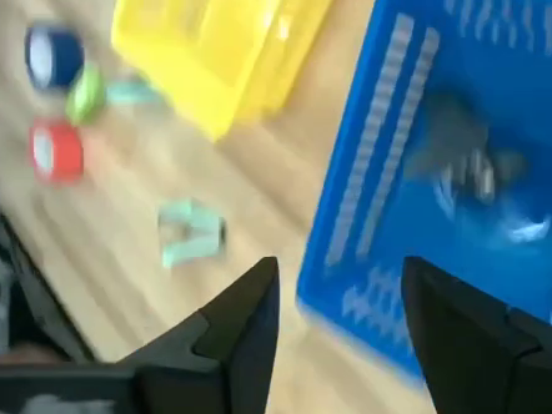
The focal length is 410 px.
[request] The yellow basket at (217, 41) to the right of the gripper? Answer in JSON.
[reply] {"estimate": false}
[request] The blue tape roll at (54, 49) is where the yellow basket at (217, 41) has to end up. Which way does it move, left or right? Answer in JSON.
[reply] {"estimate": "left"}
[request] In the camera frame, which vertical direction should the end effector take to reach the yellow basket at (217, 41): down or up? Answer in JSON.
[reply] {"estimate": "up"}
